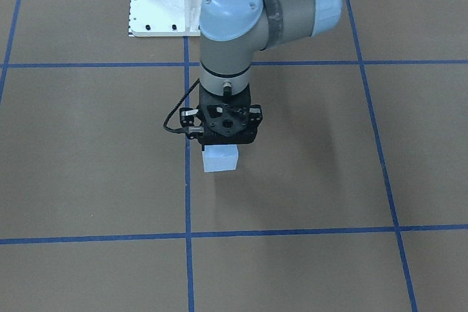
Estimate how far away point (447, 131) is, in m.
0.961
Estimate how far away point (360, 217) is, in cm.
86.6
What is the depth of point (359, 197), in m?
0.883
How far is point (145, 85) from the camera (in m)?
0.967
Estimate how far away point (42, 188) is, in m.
0.855
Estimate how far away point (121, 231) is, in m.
0.831
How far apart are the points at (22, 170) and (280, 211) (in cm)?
51.4
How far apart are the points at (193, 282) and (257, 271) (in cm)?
11.8
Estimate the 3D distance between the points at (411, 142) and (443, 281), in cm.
29.3
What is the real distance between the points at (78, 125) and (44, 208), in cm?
18.8
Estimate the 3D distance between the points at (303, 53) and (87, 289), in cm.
68.8
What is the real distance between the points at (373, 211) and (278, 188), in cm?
19.3
